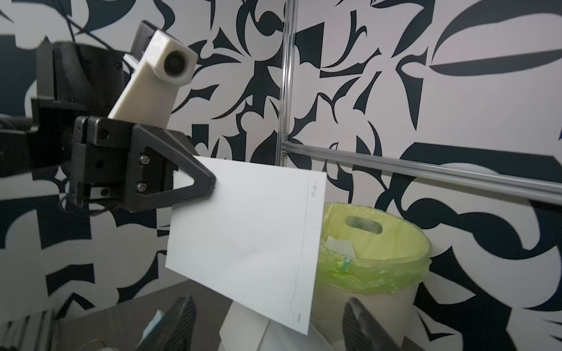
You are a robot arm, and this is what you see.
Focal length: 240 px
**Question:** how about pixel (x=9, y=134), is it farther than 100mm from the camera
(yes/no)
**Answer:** yes

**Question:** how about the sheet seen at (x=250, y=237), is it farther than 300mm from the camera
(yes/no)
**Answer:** no

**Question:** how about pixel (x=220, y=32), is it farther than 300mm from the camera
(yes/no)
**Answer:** yes

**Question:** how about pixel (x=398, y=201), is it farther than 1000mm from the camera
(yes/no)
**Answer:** no

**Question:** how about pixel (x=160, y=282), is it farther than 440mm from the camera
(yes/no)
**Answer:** yes

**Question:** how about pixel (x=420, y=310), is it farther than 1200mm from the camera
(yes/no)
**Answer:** no

